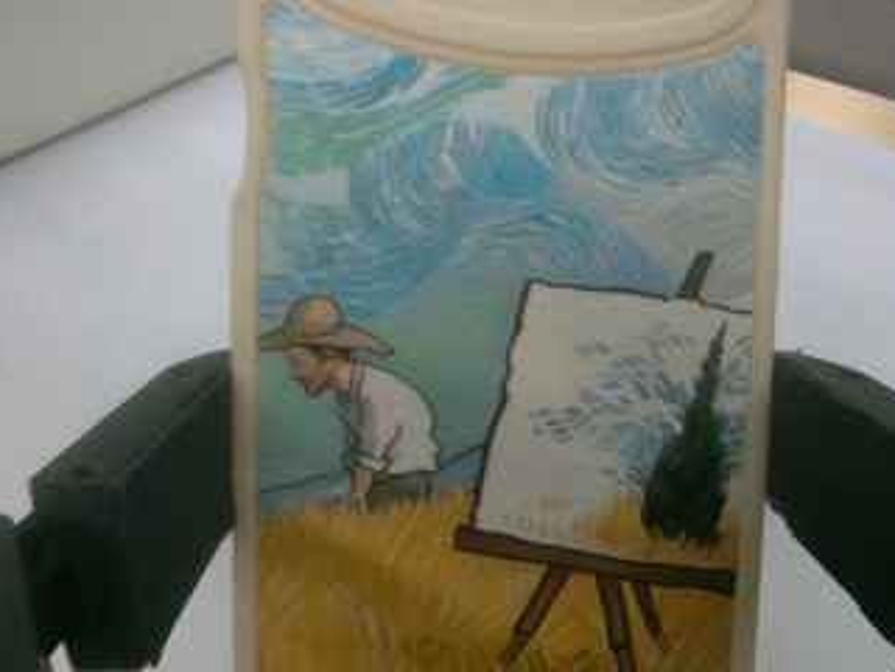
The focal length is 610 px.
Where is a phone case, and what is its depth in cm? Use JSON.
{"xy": [510, 200], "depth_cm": 7.5}
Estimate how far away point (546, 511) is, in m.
0.078
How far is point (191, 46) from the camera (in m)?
0.349
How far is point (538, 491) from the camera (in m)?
0.077
